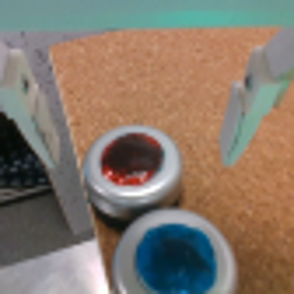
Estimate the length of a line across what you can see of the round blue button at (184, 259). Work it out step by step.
Actual span ~ 4.0 cm
Edge pixels: (138, 259), (215, 259)
Apparent span = 215 - 138 = 77 px
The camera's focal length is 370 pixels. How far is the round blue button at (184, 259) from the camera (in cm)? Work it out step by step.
Depth = focal length * actual span / apparent span = 370 * 4.0 / 77 = 19.2 cm
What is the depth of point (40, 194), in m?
1.75
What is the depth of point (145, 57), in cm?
37.2
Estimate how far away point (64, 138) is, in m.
1.25
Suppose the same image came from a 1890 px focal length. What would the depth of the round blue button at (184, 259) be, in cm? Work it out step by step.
Depth = focal length * actual span / apparent span = 1890 * 4.0 / 77 = 98.2 cm
